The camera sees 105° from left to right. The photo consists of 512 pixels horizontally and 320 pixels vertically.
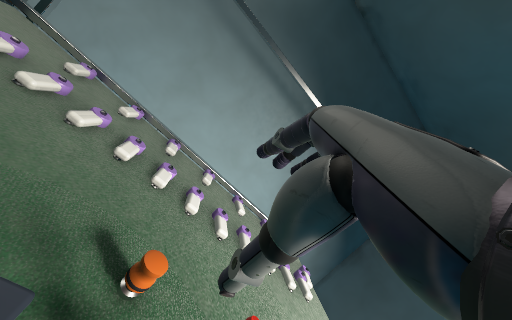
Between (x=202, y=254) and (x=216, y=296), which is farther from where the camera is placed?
(x=202, y=254)

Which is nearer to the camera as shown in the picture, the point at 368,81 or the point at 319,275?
the point at 368,81

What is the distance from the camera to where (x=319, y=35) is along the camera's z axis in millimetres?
2007

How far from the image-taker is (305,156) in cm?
235.3

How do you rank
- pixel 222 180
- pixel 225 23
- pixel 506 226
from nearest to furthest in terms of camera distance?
pixel 506 226, pixel 222 180, pixel 225 23

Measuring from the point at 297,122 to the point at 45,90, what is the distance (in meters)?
0.862

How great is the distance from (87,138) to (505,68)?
2525mm

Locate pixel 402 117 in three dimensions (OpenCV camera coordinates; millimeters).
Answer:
(1786, -518, 2430)

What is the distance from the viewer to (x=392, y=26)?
73.12 inches

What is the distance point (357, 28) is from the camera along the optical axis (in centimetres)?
205.1

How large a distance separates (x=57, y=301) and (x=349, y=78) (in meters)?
2.552

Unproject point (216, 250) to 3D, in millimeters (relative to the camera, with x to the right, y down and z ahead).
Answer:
(-143, 327, 720)

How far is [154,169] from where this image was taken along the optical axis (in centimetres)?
80.5

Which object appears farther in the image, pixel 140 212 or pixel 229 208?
pixel 229 208

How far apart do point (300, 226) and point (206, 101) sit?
2.075m

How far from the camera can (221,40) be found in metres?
1.873

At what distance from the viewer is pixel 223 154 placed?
2179 mm

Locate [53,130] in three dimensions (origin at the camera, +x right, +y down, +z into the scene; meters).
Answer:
(-0.550, -0.080, 0.541)

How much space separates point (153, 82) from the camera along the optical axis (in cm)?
187.3

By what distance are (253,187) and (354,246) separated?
180.6cm

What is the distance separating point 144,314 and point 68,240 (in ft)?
0.649

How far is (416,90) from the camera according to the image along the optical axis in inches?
86.26

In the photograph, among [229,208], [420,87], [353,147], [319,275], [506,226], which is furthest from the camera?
[319,275]
